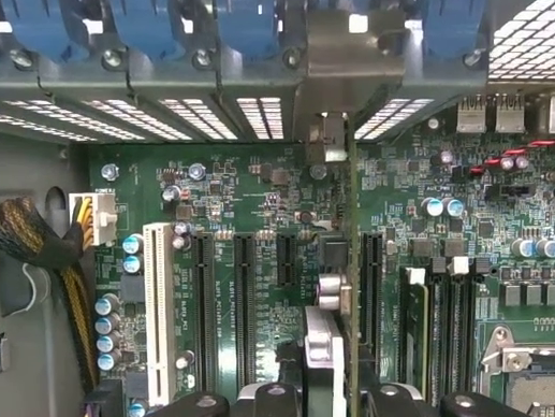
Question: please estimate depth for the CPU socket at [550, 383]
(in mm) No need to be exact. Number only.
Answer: 203

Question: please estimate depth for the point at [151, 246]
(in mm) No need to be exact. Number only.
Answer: 197

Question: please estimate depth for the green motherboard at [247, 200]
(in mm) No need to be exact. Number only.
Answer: 208

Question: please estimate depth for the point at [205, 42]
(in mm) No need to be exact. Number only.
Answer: 95

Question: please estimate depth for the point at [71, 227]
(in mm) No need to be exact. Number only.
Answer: 170

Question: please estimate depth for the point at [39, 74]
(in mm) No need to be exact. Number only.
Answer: 99

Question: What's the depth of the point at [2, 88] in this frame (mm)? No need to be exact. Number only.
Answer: 101

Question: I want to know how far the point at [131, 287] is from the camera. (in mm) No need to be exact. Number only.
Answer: 206

